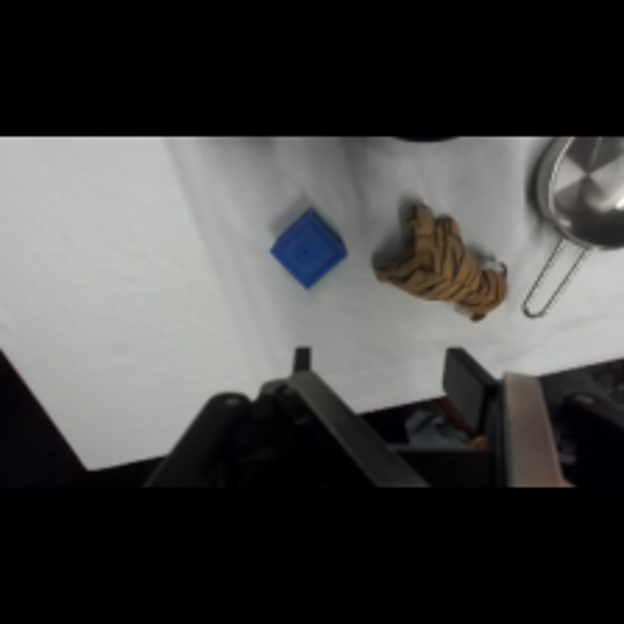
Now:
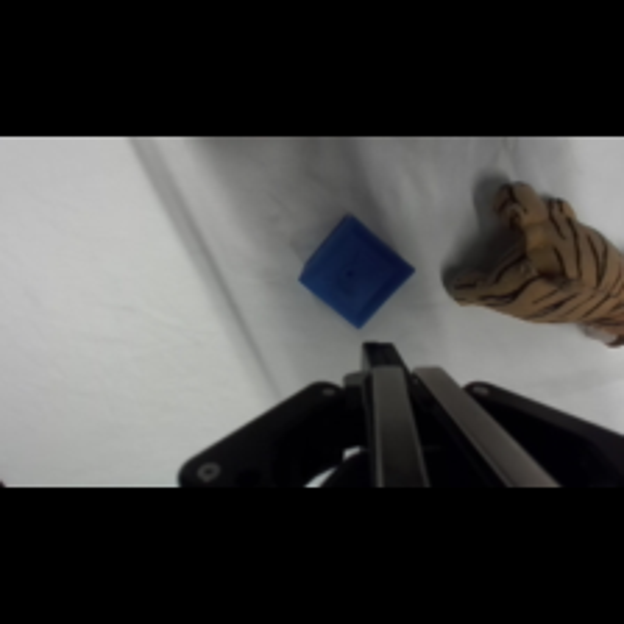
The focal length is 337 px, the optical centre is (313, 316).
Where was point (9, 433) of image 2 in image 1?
[30, 343]
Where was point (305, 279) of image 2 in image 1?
[274, 251]
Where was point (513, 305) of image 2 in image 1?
[406, 285]
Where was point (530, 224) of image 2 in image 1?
[420, 234]
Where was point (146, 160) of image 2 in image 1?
[166, 147]
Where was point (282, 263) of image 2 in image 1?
[260, 237]
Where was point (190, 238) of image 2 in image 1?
[194, 209]
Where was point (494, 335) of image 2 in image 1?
[403, 307]
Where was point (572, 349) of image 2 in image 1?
[453, 322]
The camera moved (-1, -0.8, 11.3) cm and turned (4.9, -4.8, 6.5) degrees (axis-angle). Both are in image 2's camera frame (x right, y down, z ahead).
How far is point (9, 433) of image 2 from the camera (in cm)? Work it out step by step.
Same point in image 1: (30, 343)
Lens distortion: small
Without the rotation = (30, 343) rotated by (-4.9, 4.8, -6.5) degrees = (78, 399)
Disparity in x = 78 - 9 = 69 px
Pixels from centre = 78 - 313 = -235 px
Depth = (focal length * move right - pixels from centre * move ahead) / disparity = (337 * (-1) - (-235) * 11.3) / 69 = (-337 - (-2655.5)) / 69 = 2318.5 / 69 = 33.6 cm
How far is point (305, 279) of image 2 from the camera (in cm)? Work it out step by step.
Same point in image 1: (274, 251)
Lens distortion: small
Without the rotation = (274, 251) rotated by (-4.9, 4.8, -6.5) degrees = (297, 284)
Disparity in x = 297 - 305 = -8 px, too small to triangulate
Estimated depth ≈ 22.6 cm
